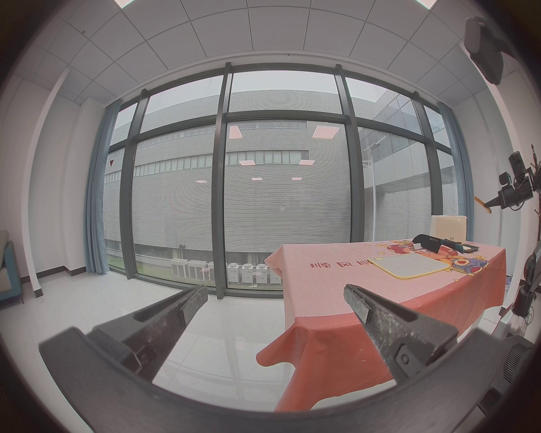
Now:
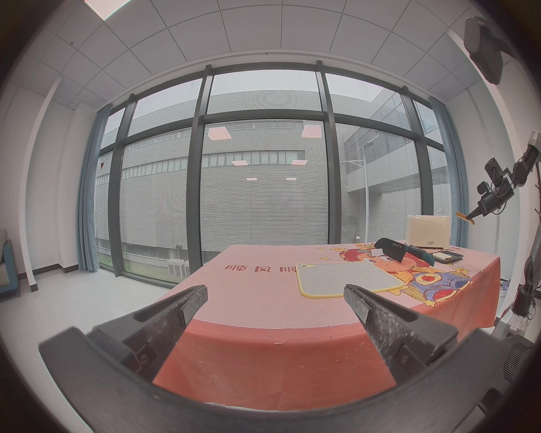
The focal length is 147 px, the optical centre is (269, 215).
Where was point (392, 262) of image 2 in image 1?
[431, 253]
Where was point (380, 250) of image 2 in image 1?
[419, 244]
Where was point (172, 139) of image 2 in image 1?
[189, 136]
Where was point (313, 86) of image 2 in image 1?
[330, 88]
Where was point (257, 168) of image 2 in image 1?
[281, 169]
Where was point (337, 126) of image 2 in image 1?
[358, 129]
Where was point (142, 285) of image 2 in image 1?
[156, 290]
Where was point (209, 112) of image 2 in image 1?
[230, 111]
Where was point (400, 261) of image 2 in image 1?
[436, 252]
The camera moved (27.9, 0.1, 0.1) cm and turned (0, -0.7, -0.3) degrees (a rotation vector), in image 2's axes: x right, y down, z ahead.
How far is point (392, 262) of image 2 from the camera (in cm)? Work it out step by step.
Same point in image 1: (431, 253)
Lens distortion: too large to triangulate
Depth ≈ 42.1 cm
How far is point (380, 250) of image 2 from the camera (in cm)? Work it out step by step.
Same point in image 1: (419, 244)
Lens distortion: too large to triangulate
Depth ≈ 50.7 cm
